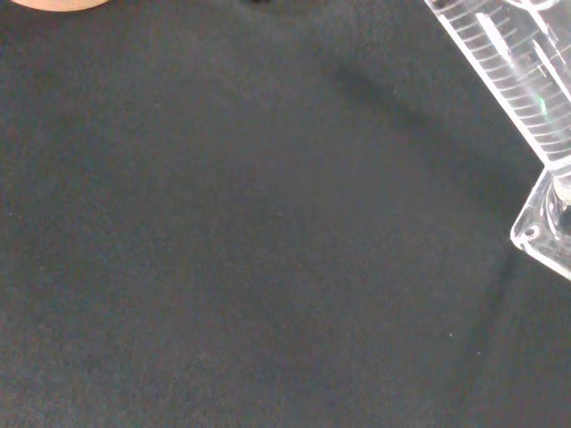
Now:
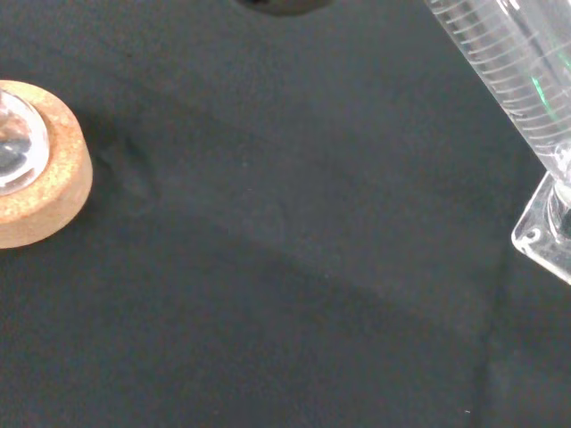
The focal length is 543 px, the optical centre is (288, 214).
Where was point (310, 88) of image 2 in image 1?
out of view
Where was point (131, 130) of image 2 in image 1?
out of view
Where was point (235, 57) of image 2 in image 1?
out of view
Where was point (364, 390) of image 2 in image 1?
[419, 206]
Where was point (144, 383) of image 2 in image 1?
[208, 174]
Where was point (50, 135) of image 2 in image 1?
out of view
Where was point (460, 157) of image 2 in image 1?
out of view
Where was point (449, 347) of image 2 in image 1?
[502, 174]
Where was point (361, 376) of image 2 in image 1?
[418, 193]
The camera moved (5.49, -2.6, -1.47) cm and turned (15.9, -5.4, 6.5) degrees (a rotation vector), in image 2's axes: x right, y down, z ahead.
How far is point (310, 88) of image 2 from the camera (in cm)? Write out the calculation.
Match in image 1: out of view, so can't triangulate
Estimated depth ≈ 34.3 cm
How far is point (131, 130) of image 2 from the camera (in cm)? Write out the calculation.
Match in image 1: out of view, so can't triangulate
Estimated depth ≈ 30.7 cm
